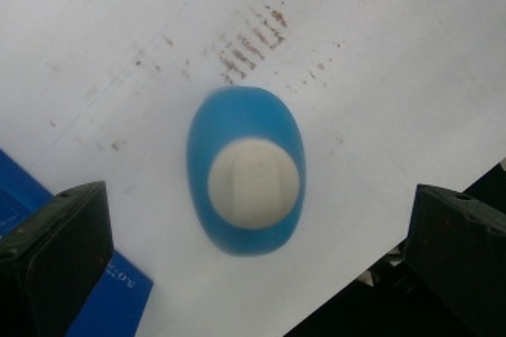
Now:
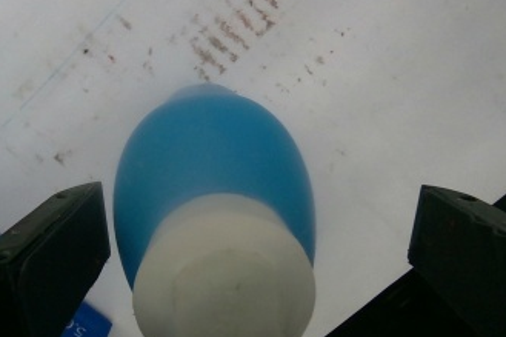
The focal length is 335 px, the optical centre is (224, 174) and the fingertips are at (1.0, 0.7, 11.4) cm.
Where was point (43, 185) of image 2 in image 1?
[102, 168]
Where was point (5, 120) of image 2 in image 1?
[75, 117]
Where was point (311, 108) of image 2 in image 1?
[314, 105]
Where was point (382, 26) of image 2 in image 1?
[371, 39]
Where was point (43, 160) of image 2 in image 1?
[103, 148]
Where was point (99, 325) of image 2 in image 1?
[142, 281]
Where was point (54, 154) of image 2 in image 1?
[112, 143]
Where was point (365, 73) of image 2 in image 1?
[358, 76]
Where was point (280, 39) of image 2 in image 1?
[289, 50]
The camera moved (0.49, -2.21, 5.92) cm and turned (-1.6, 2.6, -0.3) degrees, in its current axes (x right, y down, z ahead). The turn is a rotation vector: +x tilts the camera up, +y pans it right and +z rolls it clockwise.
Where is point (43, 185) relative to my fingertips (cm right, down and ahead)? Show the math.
Match in image 1: (102, 168)
Lens distortion: small
With the camera's turn undone = (102, 168) rotated by (1.6, -2.6, 0.3) degrees = (84, 158)
Shift in x = 84 - 43 = 41 px
Pixels from centre = 84 - 224 = -140 px
Depth = (focal length · move right - pixels from centre · move ahead) / shift = (335 · 0.49 - (-140) · 5.92) / 41 = (164.15 - (-828.8)) / 41 = 992.95 / 41 = 24.2 cm
Right of the camera = (x - centre x) · depth / focal length = (43 - 224) · 24.2 / 335 = -13.1 cm
Down from the camera = (y - centre y) · depth / focal length = (185 - 174) · 24.2 / 335 = 0.8 cm
From the fingertips = (right, down, depth) - fingertips = (-13.1, 0.8, 24.2) - (1.0, 0.7, 11.4) = (-14.1, 0.1, 12.8) cm
Between the fingers? no
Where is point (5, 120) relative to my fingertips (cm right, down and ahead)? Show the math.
Match in image 1: (75, 117)
Lens distortion: small
With the camera's turn undone = (75, 117) rotated by (1.6, -2.6, 0.3) degrees = (56, 105)
Shift in x = 56 - 5 = 51 px
Pixels from centre = 56 - 224 = -168 px
Depth = (focal length · move right - pixels from centre · move ahead) / shift = (335 · 0.49 - (-168) · 5.92) / 51 = (164.15 - (-994.56)) / 51 = 1158.71 / 51 = 22.7 cm
Right of the camera ≈ -15.0 cm
Down from the camera ≈ -3.7 cm
From the fingertips = (right, down, depth) - fingertips = (-15.0, -3.7, 22.7) - (1.0, 0.7, 11.4) = (-16.0, -4.4, 11.3) cm
Between the fingers? no
